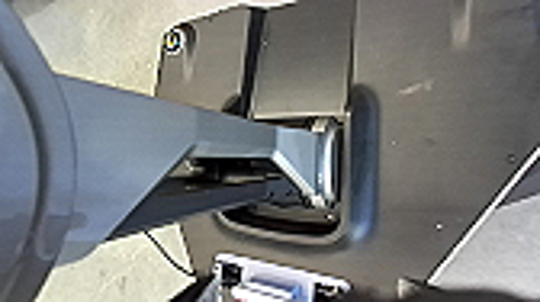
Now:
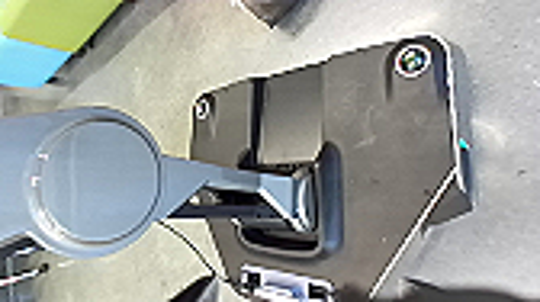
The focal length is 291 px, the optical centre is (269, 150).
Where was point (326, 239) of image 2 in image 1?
[350, 219]
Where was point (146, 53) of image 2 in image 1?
out of view
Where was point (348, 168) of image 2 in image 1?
[389, 123]
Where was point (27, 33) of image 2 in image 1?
out of view
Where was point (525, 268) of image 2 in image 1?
out of view
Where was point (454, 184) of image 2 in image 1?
out of view
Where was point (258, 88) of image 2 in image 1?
[257, 20]
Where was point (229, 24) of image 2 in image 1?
out of view
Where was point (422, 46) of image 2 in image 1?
out of view
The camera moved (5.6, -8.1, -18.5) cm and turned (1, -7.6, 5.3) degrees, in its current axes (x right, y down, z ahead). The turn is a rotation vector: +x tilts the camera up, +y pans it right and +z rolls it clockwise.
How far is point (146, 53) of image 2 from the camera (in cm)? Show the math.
Match in image 1: out of view, so can't triangulate
Depth ≈ 142.3 cm
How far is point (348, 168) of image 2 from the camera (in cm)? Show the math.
Match in image 1: (389, 123)
Lens distortion: small
Without the rotation = (389, 123) rotated by (-1, 7.6, -5.3) degrees = (434, 113)
Disparity in x = 434 − 348 = 86 px
Pixels from centre = 434 − 269 = 165 px
Depth = (focal length × move right − pixels from centre × move ahead) ÷ disparity = (291 × 5.6 − 165 × (-18.5)) ÷ 86 = (1629.6 − (-3052.5)) ÷ 86 = 4682.1 ÷ 86 = 54.4 cm
